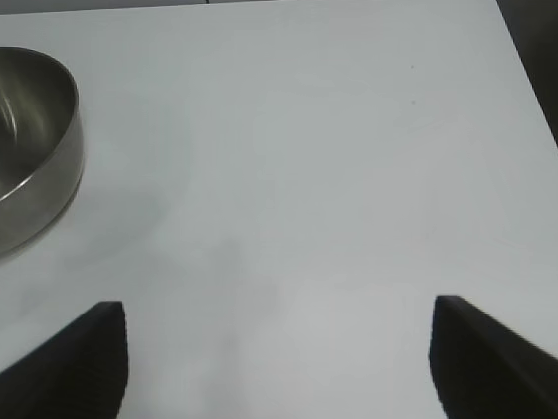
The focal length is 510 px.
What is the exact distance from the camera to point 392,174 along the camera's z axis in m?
0.443

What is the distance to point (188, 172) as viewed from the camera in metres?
0.454

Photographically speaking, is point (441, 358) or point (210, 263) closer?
point (441, 358)

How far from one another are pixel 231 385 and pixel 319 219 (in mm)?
150

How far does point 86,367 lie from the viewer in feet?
0.319

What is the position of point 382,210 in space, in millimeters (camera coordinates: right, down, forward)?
(84, 1, 419)

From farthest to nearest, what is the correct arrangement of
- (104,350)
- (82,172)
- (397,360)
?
1. (82,172)
2. (397,360)
3. (104,350)

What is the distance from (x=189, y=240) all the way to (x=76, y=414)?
0.314m

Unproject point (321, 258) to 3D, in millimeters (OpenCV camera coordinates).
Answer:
(33, 37, 391)

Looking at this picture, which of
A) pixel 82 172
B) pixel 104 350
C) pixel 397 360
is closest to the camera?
pixel 104 350

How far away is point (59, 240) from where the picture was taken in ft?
1.338

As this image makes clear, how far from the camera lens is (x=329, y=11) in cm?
61.7

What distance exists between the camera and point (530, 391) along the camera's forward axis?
3.19 inches

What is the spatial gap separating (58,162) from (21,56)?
0.134 m

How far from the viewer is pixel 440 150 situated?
45.9cm

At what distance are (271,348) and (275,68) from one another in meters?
0.319

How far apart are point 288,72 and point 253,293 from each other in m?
0.269

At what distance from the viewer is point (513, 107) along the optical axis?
0.491m

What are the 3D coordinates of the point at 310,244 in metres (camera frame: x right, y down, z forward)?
(0.025, 0.027, 0.400)

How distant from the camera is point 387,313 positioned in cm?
36.0

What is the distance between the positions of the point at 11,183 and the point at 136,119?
0.418ft

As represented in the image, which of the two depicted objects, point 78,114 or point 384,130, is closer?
point 78,114
